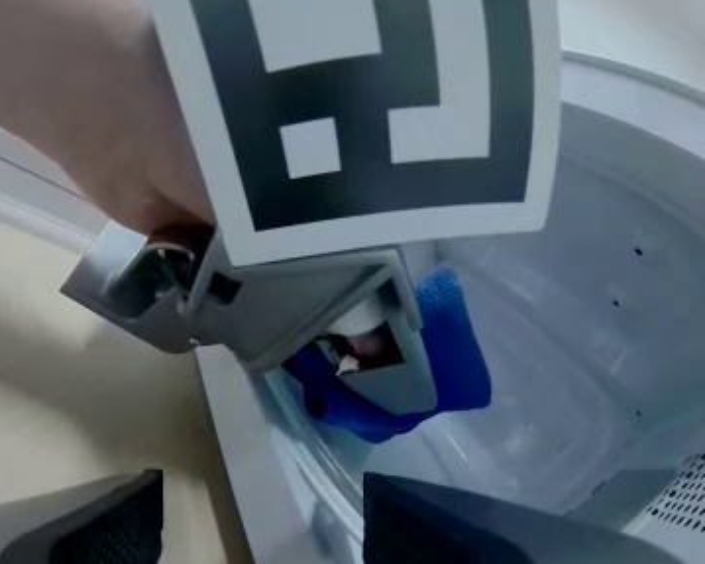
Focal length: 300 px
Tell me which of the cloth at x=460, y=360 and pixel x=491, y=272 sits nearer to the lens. The cloth at x=460, y=360
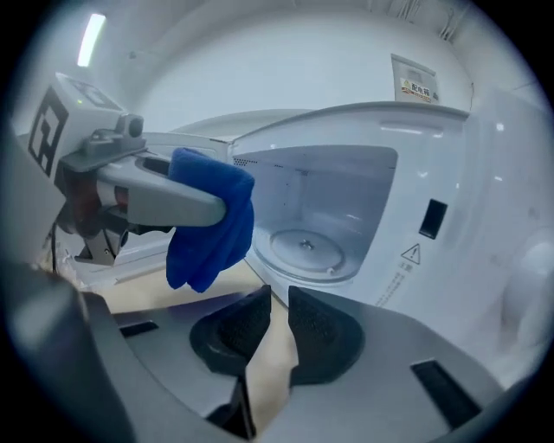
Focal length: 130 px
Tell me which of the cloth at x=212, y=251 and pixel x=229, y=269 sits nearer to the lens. The cloth at x=212, y=251
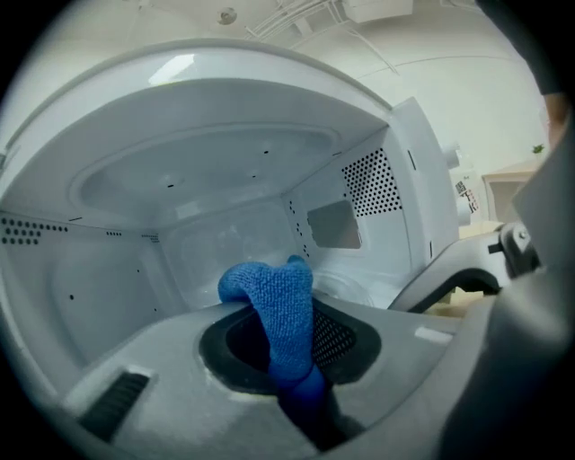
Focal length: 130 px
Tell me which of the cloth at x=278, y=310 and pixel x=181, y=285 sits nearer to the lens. The cloth at x=278, y=310
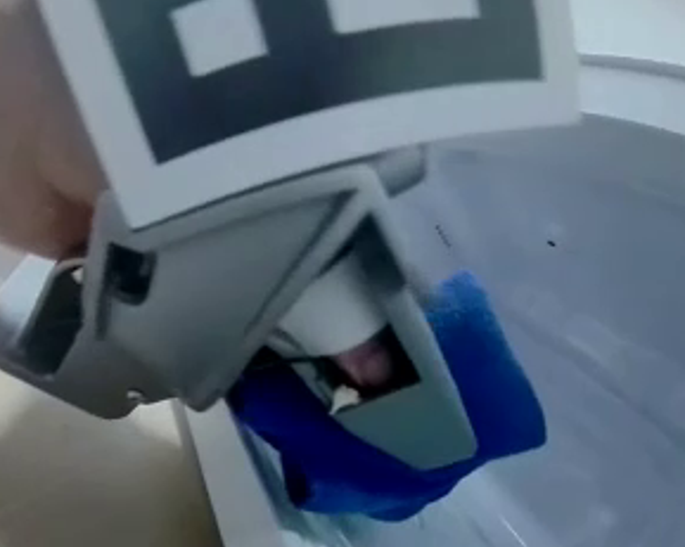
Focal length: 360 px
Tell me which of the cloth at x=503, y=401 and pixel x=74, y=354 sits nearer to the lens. Pixel x=74, y=354
